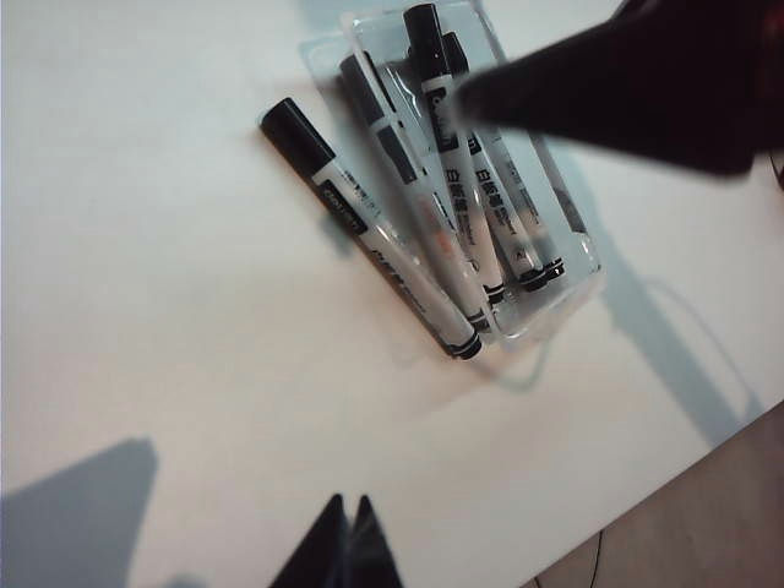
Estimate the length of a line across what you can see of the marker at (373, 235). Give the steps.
Real size ≈ 14.2 cm
Edge pixels: (272, 109), (471, 356)
Apparent size = √((471 - 272)² + (356 - 109)²) = 317 px
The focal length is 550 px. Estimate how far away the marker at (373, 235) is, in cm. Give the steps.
Depth = focal length × real size / apparent size = 550 × 14.2 / 317 = 24.6 cm
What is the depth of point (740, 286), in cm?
48.1
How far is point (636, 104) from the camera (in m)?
0.159
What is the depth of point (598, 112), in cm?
16.5
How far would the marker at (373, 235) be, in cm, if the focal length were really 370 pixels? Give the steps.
Depth = focal length × real size / apparent size = 370 × 14.2 / 317 = 16.6 cm
